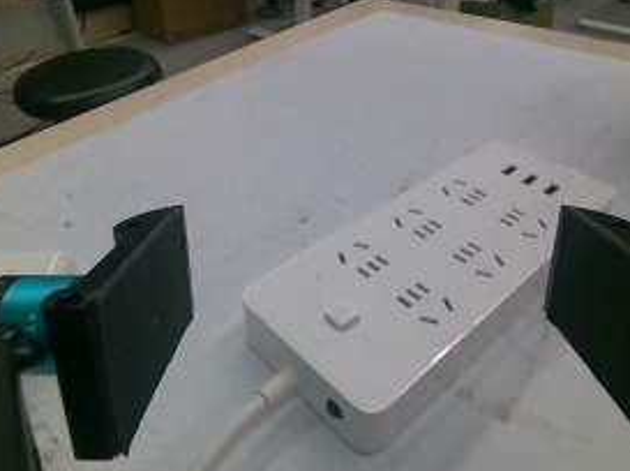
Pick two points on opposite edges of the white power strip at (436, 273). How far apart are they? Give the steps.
Actual span ≈ 8.7 cm
Endpoints: (379, 212), (496, 336)
Apparent span = √((496 − 379)² + (336 − 212)²) = 170 px
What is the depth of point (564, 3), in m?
2.851
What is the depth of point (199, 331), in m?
0.250
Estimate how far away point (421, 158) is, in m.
0.377
